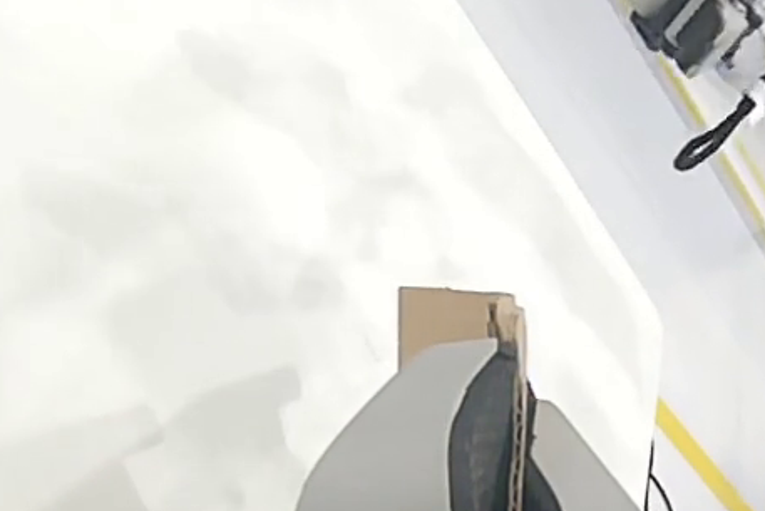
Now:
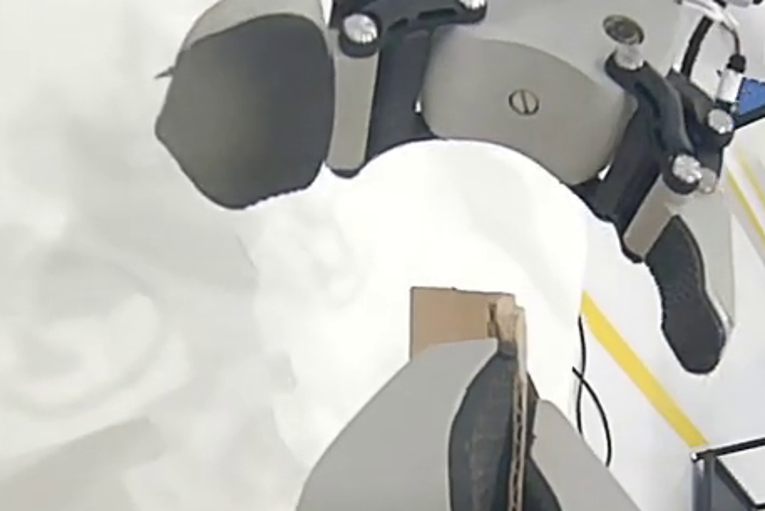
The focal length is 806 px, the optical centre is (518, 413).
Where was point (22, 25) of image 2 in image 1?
[206, 166]
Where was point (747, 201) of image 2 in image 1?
out of view
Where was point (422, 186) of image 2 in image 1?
[518, 294]
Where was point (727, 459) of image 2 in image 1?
out of view
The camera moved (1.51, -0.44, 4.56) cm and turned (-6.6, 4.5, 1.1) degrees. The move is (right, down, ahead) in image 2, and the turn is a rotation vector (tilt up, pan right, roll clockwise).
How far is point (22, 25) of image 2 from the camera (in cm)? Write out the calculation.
Same point in image 1: (206, 166)
Lens distortion: too large to triangulate
Depth ≈ 31.0 cm
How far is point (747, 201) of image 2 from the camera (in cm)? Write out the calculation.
Same point in image 1: out of view, so can't triangulate
Depth ≈ 345.5 cm
